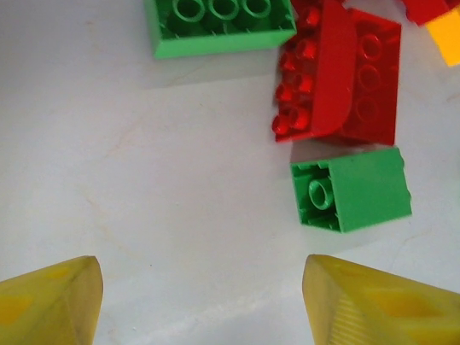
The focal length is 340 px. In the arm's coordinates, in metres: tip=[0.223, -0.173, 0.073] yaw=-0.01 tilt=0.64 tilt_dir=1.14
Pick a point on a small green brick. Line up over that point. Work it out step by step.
Small green brick: pixel (350, 191)
Going straight down, the gripper lands at: (163, 243)
Gap right in the image ≈ 0.073 m
Gap up in the image ≈ 0.022 m
Image right, in the arm's axes = (cos(yaw), sin(yaw)) = (cos(-0.01), sin(-0.01)) = (1.000, -0.010)
Image up, in the arm's axes = (-sin(yaw), cos(yaw)) = (0.010, 1.000)
Move = gap right * image right + gap up * image up = 0.073 * (1.000, -0.010) + 0.022 * (0.010, 1.000) = (0.073, 0.021) m
Target = tip + move = (0.223, -0.173) + (0.073, 0.021) = (0.296, -0.152) m
Distance to move = sqrt(0.073^2 + 0.021^2) = 0.076 m
Lined up before moving (within 0.02 m)? 0.076 >= 0.02, so no
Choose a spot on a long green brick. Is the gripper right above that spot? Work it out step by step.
Long green brick: pixel (221, 11)
Going straight down, the gripper lands at: (163, 243)
Gap right in the image ≈ 0.023 m
Gap up in the image ≈ 0.103 m
Image right, in the arm's axes = (cos(yaw), sin(yaw)) = (cos(-0.01), sin(-0.01)) = (1.000, -0.010)
Image up, in the arm's axes = (-sin(yaw), cos(yaw)) = (0.010, 1.000)
Move = gap right * image right + gap up * image up = 0.023 * (1.000, -0.010) + 0.103 * (0.010, 1.000) = (0.024, 0.103) m
Target = tip + move = (0.223, -0.173) + (0.024, 0.103) = (0.247, -0.070) m
Distance to move = sqrt(0.024^2 + 0.103^2) = 0.106 m
Lined up (within 0.02 m)? 0.106 >= 0.02, so no
